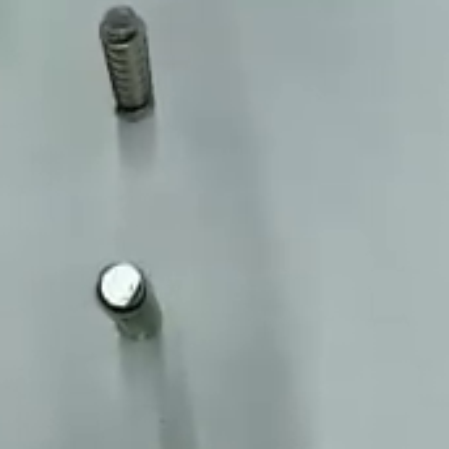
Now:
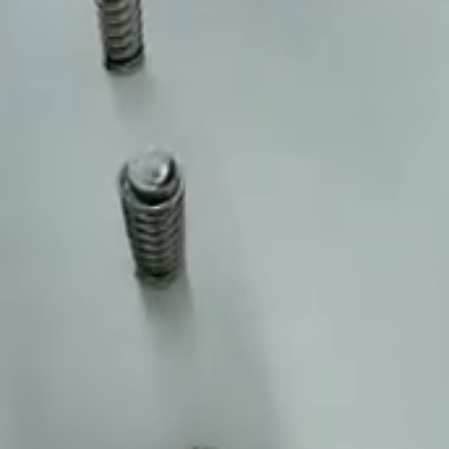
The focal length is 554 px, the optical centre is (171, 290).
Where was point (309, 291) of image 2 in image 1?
[269, 358]
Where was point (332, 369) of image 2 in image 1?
[278, 431]
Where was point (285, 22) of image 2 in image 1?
[299, 73]
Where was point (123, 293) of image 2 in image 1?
[107, 341]
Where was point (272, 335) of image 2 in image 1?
[230, 395]
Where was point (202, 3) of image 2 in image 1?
[219, 44]
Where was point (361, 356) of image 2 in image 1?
[305, 422]
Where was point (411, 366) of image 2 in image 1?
[349, 436]
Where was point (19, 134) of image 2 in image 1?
[29, 173]
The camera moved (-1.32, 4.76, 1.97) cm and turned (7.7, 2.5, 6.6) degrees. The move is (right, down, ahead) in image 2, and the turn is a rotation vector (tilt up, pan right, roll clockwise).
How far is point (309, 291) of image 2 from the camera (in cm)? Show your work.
Same point in image 1: (269, 358)
Lens distortion: small
Without the rotation = (269, 358) rotated by (-7.7, -2.5, -6.6) degrees = (258, 424)
Shift in y = 424 − 291 = 133 px
Pixels from centre = 424 − 290 = 134 px
Depth = (focal length × move down − pixels from centre × move ahead) / shift = (554 × 4.76 − 134 × 1.97) / 133 = (2637.04 − 263.98) / 133 = 2373.06 / 133 = 17.8 cm
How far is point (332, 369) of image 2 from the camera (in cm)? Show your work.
Same point in image 1: (278, 431)
Lens distortion: too large to triangulate
Depth by eye ≈ 16.8 cm
